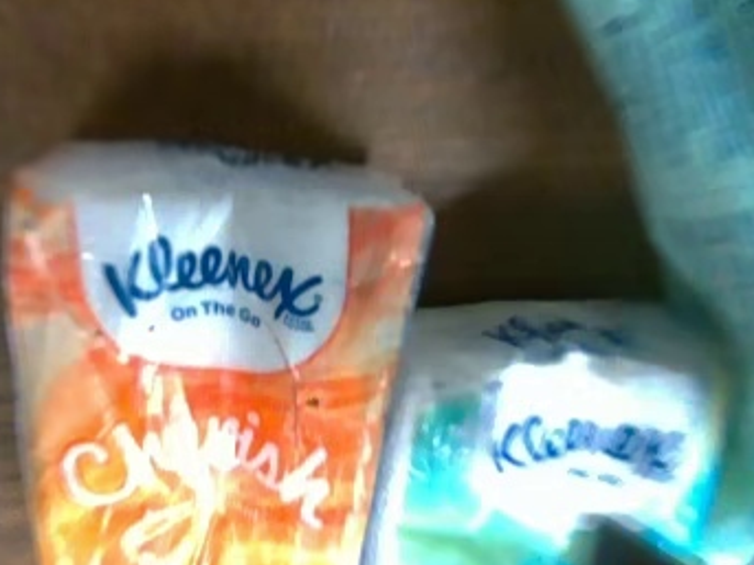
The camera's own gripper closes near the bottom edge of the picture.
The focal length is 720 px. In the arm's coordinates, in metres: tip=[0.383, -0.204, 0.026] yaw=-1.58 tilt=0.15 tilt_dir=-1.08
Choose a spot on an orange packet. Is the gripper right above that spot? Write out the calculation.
Orange packet: pixel (214, 267)
Where the gripper would land: (259, 517)
Gap right in the image ~ -0.006 m
Gap up in the image ~ 0.038 m
Image right, in the arm's axes = (cos(yaw), sin(yaw)) = (cos(-1.58), sin(-1.58)) = (-0.009, -1.000)
Image up, in the arm's axes = (-sin(yaw), cos(yaw)) = (1.000, -0.009)
Move = gap right * image right + gap up * image up = -0.006 * (-0.009, -1.000) + 0.038 * (1.000, -0.009) = (0.038, 0.006) m
Target = tip + move = (0.383, -0.204) + (0.038, 0.006) = (0.421, -0.198) m
Distance to move = sqrt(0.038**2 + 0.006**2) = 0.038 m
Lined up (within 0.02 m)? 0.038 >= 0.02, so no
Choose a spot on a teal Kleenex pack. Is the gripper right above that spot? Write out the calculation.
Teal Kleenex pack: pixel (561, 394)
Where the gripper would land: (259, 517)
Gap right in the image ~ 0.041 m
Gap up in the image ~ 0.019 m
Image right, in the arm's axes = (cos(yaw), sin(yaw)) = (cos(-1.58), sin(-1.58)) = (-0.009, -1.000)
Image up, in the arm's axes = (-sin(yaw), cos(yaw)) = (1.000, -0.009)
Move = gap right * image right + gap up * image up = 0.041 * (-0.009, -1.000) + 0.019 * (1.000, -0.009) = (0.019, -0.041) m
Target = tip + move = (0.383, -0.204) + (0.019, -0.041) = (0.402, -0.245) m
Distance to move = sqrt(0.019**2 + (-0.041)**2) = 0.045 m
Lined up (within 0.02 m)? 0.045 >= 0.02, so no
